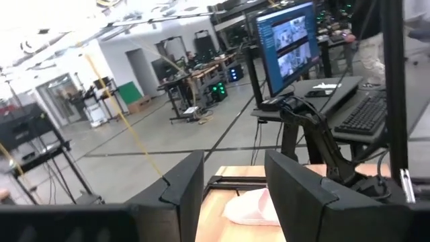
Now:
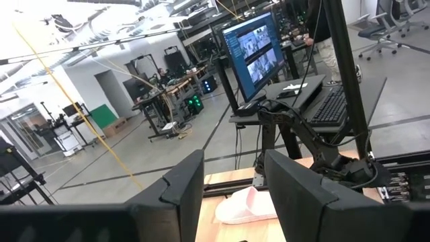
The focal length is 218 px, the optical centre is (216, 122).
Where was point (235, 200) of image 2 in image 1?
[246, 200]
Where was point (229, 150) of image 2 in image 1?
[247, 143]
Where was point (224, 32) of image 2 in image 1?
[258, 20]
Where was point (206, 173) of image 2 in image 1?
[221, 165]
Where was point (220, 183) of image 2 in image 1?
[234, 176]
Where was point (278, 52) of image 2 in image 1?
[314, 47]
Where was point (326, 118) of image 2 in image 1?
[357, 125]
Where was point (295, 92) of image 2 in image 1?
[327, 92]
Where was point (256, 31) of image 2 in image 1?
[293, 22]
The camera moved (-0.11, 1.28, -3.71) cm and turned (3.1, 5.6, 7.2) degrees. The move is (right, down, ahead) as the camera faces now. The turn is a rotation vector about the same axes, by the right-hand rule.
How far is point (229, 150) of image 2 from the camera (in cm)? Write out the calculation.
In image 1: (247, 143)
Lens distortion: small
With the camera's turn undone = (247, 143) rotated by (-3.1, -5.6, -7.2) degrees = (229, 152)
Disparity in y = 152 − 150 = 2 px, too small to triangulate
Depth by eye ≈ 318.6 cm
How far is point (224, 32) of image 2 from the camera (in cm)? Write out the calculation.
In image 1: (258, 20)
Lens distortion: small
With the camera's turn undone = (258, 20) rotated by (-3.1, -5.6, -7.2) degrees = (224, 32)
Disparity in x = 224 − 224 = 0 px, too small to triangulate
Depth by eye ≈ 108.4 cm
